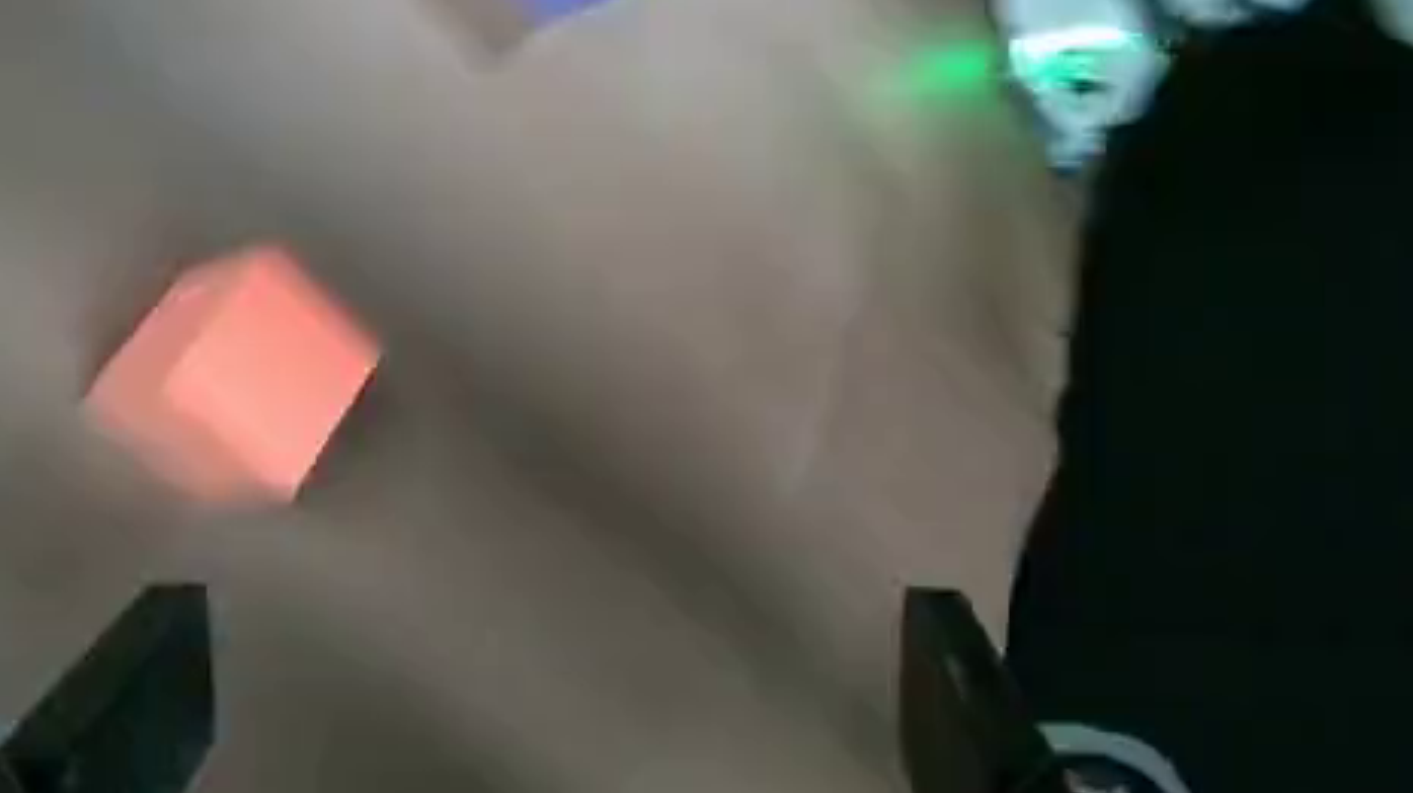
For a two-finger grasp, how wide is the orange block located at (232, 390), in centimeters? 8.1 centimeters.
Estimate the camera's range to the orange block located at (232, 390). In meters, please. 0.391 meters.
